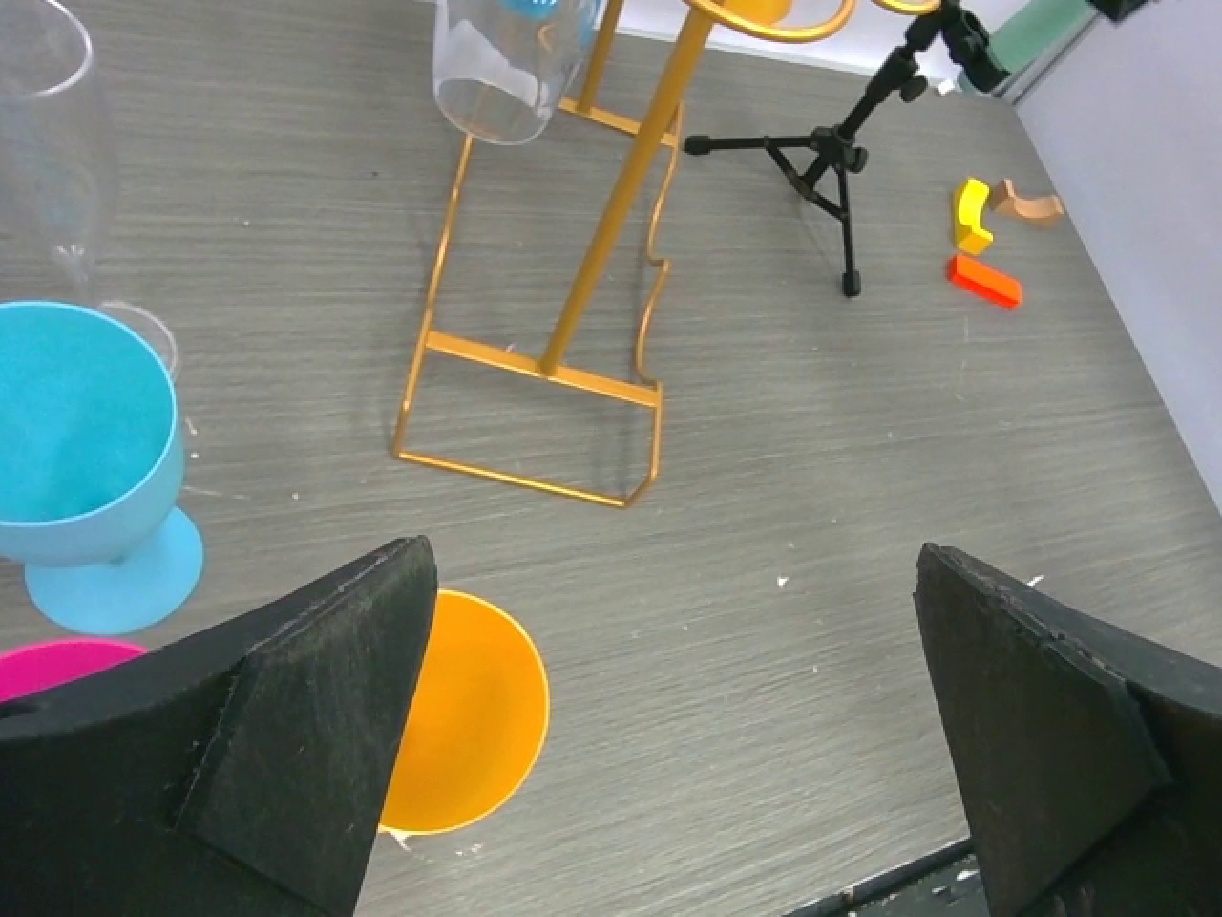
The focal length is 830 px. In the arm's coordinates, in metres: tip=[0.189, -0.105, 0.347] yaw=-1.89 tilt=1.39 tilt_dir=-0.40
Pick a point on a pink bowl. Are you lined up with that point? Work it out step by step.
Pink bowl: pixel (37, 667)
Going straight down, the gripper lands at: (421, 786)
Gap right in the image: about -0.137 m
Gap up in the image: about 0.010 m
Image right, in the arm's axes = (cos(yaw), sin(yaw)) = (cos(-1.89), sin(-1.89)) = (-0.314, -0.949)
Image up, in the arm's axes = (-sin(yaw), cos(yaw)) = (0.949, -0.314)
Move = gap right * image right + gap up * image up = -0.137 * (-0.314, -0.949) + 0.010 * (0.949, -0.314) = (0.053, 0.127) m
New position = tip + move = (0.189, -0.105) + (0.053, 0.127) = (0.242, 0.022) m
Distance to move = sqrt(0.053^2 + 0.127^2) = 0.138 m
Lined up (within 0.02 m)? 0.138 >= 0.02, so no
